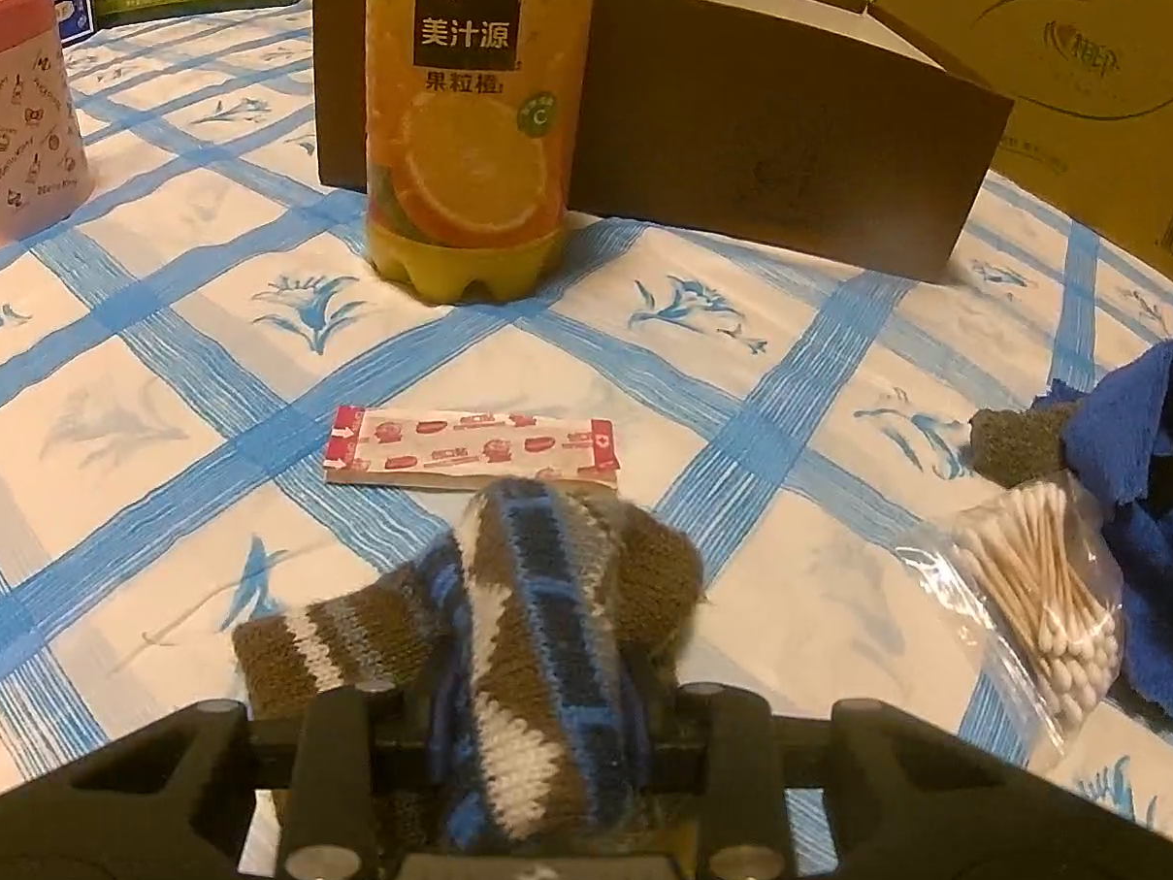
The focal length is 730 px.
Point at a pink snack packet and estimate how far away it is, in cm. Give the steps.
Pixel: (374, 447)
Endpoints: (327, 443), (616, 457)
Size in the image = sqrt((616 - 327)^2 + (457 - 443)^2) = 289 px
Real size ≈ 9.0 cm
Depth = focal length * real size / size in the image = 730 * 9.0 / 289 = 22.7 cm
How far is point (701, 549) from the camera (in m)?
0.210
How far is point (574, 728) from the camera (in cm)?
10.1
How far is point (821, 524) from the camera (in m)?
0.221
